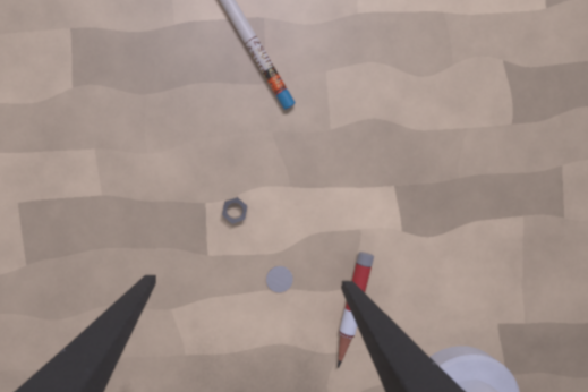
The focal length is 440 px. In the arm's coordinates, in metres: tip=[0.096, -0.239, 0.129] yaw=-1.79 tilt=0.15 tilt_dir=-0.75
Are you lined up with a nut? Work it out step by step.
Nut: pixel (234, 218)
Where the gripper would land: (231, 214)
Error right in the image: about 0.002 m
Error up in the image: about -0.002 m
Image right, in the arm's axes = (cos(yaw), sin(yaw)) = (cos(-1.79), sin(-1.79)) = (-0.217, -0.976)
Image up, in the arm's axes = (-sin(yaw), cos(yaw)) = (0.976, -0.217)
Move = error right * image right + error up * image up = 0.002 * (-0.217, -0.976) + (-0.002) * (0.976, -0.217) = (-0.002, -0.002) m
Goal = tip + move = (0.096, -0.239) + (-0.002, -0.002) = (0.094, -0.241) m
Length of the move = sqrt((-0.002)^2 + (-0.002)^2) = 0.003 m
Lined up (within 0.02 m)? 0.003 < 0.02, so yes
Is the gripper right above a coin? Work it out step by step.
Coin: pixel (279, 278)
Where the gripper would land: (231, 214)
Error right in the image: about 0.041 m
Error up in the image: about -0.054 m
Image right, in the arm's axes = (cos(yaw), sin(yaw)) = (cos(-1.79), sin(-1.79)) = (-0.217, -0.976)
Image up, in the arm's axes = (-sin(yaw), cos(yaw)) = (0.976, -0.217)
Move = error right * image right + error up * image up = 0.041 * (-0.217, -0.976) + (-0.054) * (0.976, -0.217) = (-0.062, -0.028) m
Goal = tip + move = (0.096, -0.239) + (-0.062, -0.028) = (0.034, -0.267) m
Length of the move = sqrt((-0.062)^2 + (-0.028)^2) = 0.068 m
Lined up (within 0.02 m)? 0.068 >= 0.02, so no
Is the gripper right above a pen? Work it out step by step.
Pen: pixel (246, 32)
Where the gripper would land: (231, 214)
Error right in the image: about 0.008 m
Error up in the image: about 0.144 m
Image right, in the arm's axes = (cos(yaw), sin(yaw)) = (cos(-1.79), sin(-1.79)) = (-0.217, -0.976)
Image up, in the arm's axes = (-sin(yaw), cos(yaw)) = (0.976, -0.217)
Move = error right * image right + error up * image up = 0.008 * (-0.217, -0.976) + 0.144 * (0.976, -0.217) = (0.139, -0.039) m
Goal = tip + move = (0.096, -0.239) + (0.139, -0.039) = (0.235, -0.278) m
Length of the move = sqrt(0.139^2 + (-0.039)^2) = 0.144 m
Lined up (within 0.02 m)? 0.144 >= 0.02, so no
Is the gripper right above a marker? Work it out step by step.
Marker: pixel (346, 320)
Where the gripper would land: (231, 214)
Error right in the image: about 0.098 m
Error up in the image: about -0.086 m
Image right, in the arm's axes = (cos(yaw), sin(yaw)) = (cos(-1.79), sin(-1.79)) = (-0.217, -0.976)
Image up, in the arm's axes = (-sin(yaw), cos(yaw)) = (0.976, -0.217)
Move = error right * image right + error up * image up = 0.098 * (-0.217, -0.976) + (-0.086) * (0.976, -0.217) = (-0.105, -0.077) m
Goal = tip + move = (0.096, -0.239) + (-0.105, -0.077) = (-0.009, -0.316) m
Length of the move = sqrt((-0.105)^2 + (-0.077)^2) = 0.130 m
Lined up (within 0.02 m)? 0.130 >= 0.02, so no
